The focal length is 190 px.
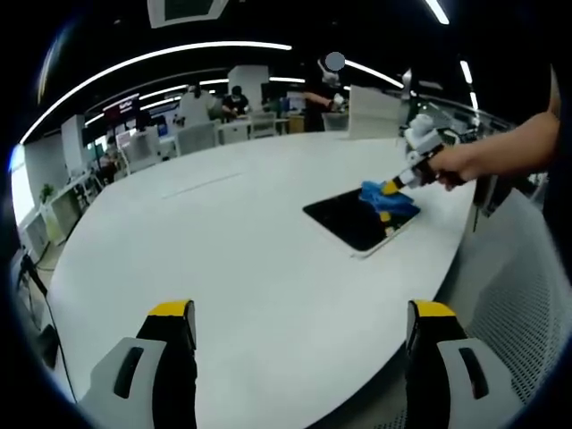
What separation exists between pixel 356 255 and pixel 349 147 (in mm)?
806

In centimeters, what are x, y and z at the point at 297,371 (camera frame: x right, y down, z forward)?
(0.1, 14.2, 13.4)

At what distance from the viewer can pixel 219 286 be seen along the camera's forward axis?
22.0 cm

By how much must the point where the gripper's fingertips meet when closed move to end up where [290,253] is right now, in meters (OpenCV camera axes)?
(-0.005, 0.000, 0.150)

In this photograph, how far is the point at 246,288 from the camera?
0.220 m

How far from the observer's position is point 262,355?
14.8 centimetres

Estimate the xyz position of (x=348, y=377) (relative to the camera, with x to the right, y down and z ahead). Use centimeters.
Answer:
(4.8, 14.7, 12.5)

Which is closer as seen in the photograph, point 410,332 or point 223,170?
point 410,332

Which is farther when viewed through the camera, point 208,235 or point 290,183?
point 290,183

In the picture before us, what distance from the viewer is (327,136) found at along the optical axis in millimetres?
1222

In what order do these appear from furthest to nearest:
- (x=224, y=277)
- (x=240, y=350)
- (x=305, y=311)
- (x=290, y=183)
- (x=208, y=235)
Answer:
(x=290, y=183)
(x=208, y=235)
(x=224, y=277)
(x=305, y=311)
(x=240, y=350)

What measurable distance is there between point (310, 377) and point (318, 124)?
69.26 inches

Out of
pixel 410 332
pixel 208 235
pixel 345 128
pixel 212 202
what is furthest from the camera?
pixel 345 128

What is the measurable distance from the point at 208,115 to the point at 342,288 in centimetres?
260.1

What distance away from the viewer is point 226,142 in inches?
106.31

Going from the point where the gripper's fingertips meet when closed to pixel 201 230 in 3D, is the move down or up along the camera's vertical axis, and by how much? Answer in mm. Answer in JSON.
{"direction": "up", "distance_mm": 29}

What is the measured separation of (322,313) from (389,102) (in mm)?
1554

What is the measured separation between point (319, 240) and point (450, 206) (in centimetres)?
40.3

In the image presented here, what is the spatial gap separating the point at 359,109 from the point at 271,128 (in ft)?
8.286

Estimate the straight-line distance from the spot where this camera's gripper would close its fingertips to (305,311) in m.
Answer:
0.088

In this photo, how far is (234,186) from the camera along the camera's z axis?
19.17 inches

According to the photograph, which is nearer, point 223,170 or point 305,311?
point 305,311

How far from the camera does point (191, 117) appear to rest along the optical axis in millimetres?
1899

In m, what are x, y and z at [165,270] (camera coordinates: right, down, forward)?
(-0.200, 0.080, 0.234)

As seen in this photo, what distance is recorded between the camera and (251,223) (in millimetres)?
339

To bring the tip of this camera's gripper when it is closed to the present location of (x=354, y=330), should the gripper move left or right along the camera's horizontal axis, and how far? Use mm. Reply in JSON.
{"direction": "right", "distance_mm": 64}

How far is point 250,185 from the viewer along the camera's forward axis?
0.490 m
